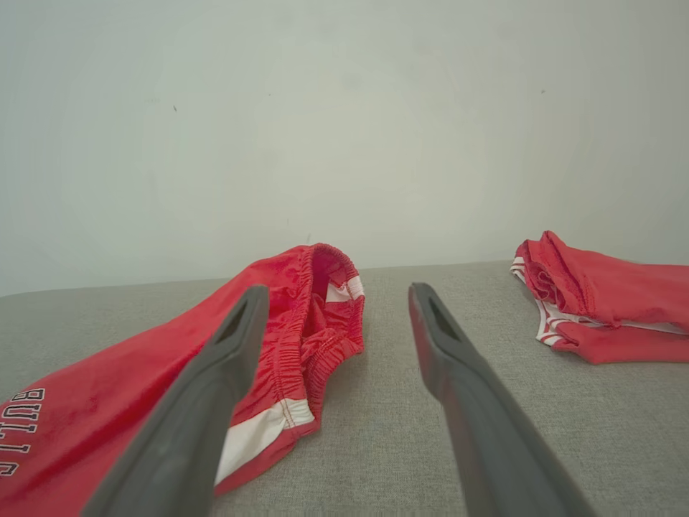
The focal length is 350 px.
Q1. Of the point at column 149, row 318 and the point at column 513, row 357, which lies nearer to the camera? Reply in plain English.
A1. Going with the point at column 513, row 357.

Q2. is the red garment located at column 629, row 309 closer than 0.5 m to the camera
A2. Yes.

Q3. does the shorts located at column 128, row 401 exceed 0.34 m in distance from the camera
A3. No.

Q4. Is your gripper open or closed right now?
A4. Open

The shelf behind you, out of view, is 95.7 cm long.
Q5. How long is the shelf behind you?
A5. The shelf behind me is 95.7 cm long.

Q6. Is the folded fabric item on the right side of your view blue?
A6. No, it's red

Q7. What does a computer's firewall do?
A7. Filters network traffic

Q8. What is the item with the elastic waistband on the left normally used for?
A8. Wearing as clothing

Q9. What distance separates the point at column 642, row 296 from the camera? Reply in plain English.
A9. Close to 0.29 m.

